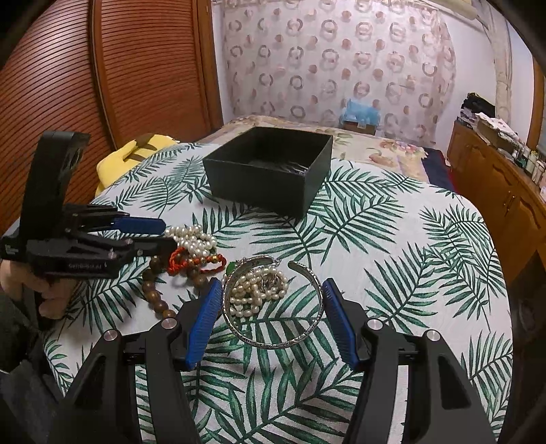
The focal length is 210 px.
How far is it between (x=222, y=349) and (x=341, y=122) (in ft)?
6.63

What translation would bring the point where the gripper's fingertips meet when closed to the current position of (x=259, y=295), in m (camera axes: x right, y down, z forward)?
(-0.011, 0.014, 0.031)

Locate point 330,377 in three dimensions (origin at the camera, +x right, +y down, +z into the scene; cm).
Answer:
(4.1, 10.2, 11.6)

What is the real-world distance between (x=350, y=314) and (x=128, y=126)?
1095 mm

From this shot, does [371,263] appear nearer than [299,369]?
No

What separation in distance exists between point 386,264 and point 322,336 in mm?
95

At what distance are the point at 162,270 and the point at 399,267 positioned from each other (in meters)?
0.23

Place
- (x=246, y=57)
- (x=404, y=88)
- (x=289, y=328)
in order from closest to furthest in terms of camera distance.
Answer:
(x=289, y=328)
(x=404, y=88)
(x=246, y=57)

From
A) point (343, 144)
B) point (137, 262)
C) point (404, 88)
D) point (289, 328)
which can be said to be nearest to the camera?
point (289, 328)

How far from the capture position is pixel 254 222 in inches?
9.11

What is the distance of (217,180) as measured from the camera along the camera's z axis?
0.24 m

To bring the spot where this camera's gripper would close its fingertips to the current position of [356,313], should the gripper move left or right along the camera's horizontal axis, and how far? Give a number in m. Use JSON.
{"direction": "right", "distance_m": 0.036}

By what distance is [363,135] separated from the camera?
3.792 feet

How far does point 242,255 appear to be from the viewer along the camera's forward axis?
0.20 m

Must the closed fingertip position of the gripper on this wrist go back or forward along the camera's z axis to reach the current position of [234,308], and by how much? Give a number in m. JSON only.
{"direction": "forward", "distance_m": 0.029}

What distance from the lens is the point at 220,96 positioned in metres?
2.01

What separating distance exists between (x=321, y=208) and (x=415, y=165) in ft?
3.38

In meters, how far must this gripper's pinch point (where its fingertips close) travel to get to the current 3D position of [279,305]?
0.04

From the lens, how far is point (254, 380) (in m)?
0.12

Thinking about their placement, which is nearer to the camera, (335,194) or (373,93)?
(335,194)

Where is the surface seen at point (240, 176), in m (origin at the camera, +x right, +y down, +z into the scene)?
(-0.035, -0.059, 0.224)

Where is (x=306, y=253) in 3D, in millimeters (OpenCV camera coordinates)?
(33, 21, 196)

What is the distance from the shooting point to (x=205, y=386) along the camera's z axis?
0.11 meters

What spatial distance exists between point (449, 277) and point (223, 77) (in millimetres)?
2511

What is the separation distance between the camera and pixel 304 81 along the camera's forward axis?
64.91 inches

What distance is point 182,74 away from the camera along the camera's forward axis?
89.8 cm

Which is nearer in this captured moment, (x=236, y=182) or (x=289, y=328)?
(x=289, y=328)
